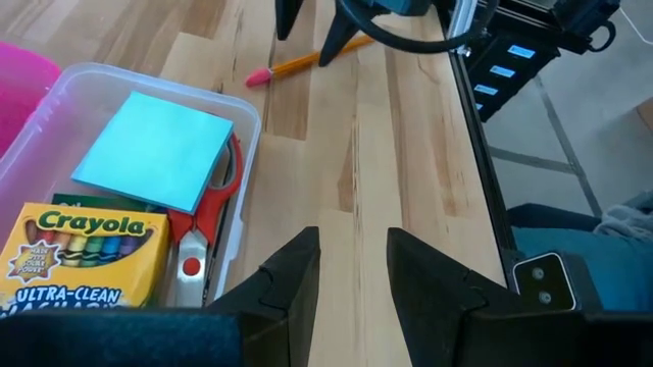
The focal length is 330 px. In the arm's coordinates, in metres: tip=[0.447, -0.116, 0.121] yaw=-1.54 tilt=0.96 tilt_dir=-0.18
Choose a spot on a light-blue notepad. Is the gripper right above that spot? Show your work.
Light-blue notepad: pixel (150, 159)
Where the gripper would land: (289, 320)
Error right in the picture ≈ -0.101 m
Error up in the picture ≈ 0.084 m
Picture right, in the arm's axes = (cos(yaw), sin(yaw)) = (cos(-1.54), sin(-1.54)) = (0.031, -1.000)
Picture up, in the arm's axes = (-sin(yaw), cos(yaw)) = (1.000, 0.031)
Move = error right × picture right + error up × picture up = -0.101 × (0.031, -1.000) + 0.084 × (1.000, 0.031) = (0.081, 0.104) m
New position = tip + move = (0.447, -0.116) + (0.081, 0.104) = (0.528, -0.012) m
Length of the move = √(0.081² + 0.104²) = 0.132 m
Lined up (within 0.02 m)? 0.132 ≥ 0.02, so no
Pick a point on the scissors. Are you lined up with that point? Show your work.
Scissors: pixel (194, 227)
Where the gripper would land: (289, 320)
Error right in the picture ≈ -0.068 m
Error up in the picture ≈ 0.046 m
Picture right, in the arm's axes = (cos(yaw), sin(yaw)) = (cos(-1.54), sin(-1.54)) = (0.031, -1.000)
Picture up, in the arm's axes = (-sin(yaw), cos(yaw)) = (1.000, 0.031)
Move = error right × picture right + error up × picture up = -0.068 × (0.031, -1.000) + 0.046 × (1.000, 0.031) = (0.044, 0.069) m
New position = tip + move = (0.447, -0.116) + (0.044, 0.069) = (0.491, -0.047) m
Length of the move = √(0.044² + 0.069²) = 0.082 m
Lined up (within 0.02 m)? 0.082 ≥ 0.02, so no
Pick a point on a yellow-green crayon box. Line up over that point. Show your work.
Yellow-green crayon box: pixel (83, 258)
Where the gripper would land: (289, 320)
Error right in the picture ≈ -0.114 m
Error up in the picture ≈ 0.016 m
Picture right, in the arm's axes = (cos(yaw), sin(yaw)) = (cos(-1.54), sin(-1.54)) = (0.031, -1.000)
Picture up, in the arm's axes = (-sin(yaw), cos(yaw)) = (1.000, 0.031)
Move = error right × picture right + error up × picture up = -0.114 × (0.031, -1.000) + 0.016 × (1.000, 0.031) = (0.012, 0.114) m
New position = tip + move = (0.447, -0.116) + (0.012, 0.114) = (0.459, -0.002) m
Length of the move = √(0.012² + 0.114²) = 0.115 m
Lined up before moving (within 0.02 m)? 0.115 ≥ 0.02, so no
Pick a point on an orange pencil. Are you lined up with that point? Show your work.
Orange pencil: pixel (263, 74)
Where the gripper would land: (289, 320)
Error right in the picture ≈ -0.041 m
Error up in the picture ≈ 0.209 m
Picture right, in the arm's axes = (cos(yaw), sin(yaw)) = (cos(-1.54), sin(-1.54)) = (0.031, -1.000)
Picture up, in the arm's axes = (-sin(yaw), cos(yaw)) = (1.000, 0.031)
Move = error right × picture right + error up × picture up = -0.041 × (0.031, -1.000) + 0.209 × (1.000, 0.031) = (0.208, 0.047) m
New position = tip + move = (0.447, -0.116) + (0.208, 0.047) = (0.655, -0.069) m
Length of the move = √(0.208² + 0.047²) = 0.213 m
Lined up (within 0.02 m)? 0.213 ≥ 0.02, so no
